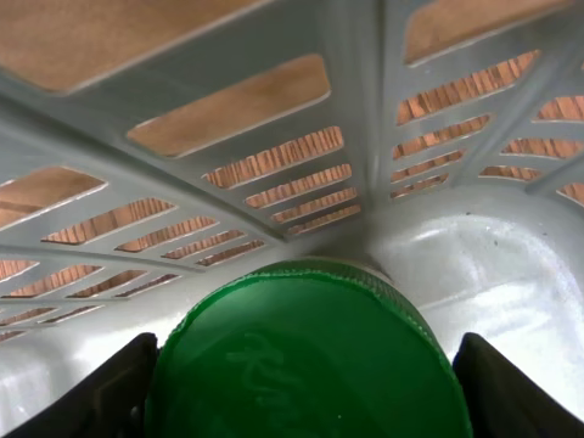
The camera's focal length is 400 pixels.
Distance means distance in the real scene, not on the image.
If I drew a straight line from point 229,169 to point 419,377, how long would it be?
approximately 5.1 centimeters
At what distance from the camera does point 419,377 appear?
approximately 6.9 centimeters
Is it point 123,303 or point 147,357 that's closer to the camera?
point 147,357
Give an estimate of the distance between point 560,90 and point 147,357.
approximately 10.1 centimeters
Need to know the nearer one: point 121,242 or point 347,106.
point 347,106
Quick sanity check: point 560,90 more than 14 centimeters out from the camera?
no
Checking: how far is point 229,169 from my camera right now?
approximately 7.7 centimeters
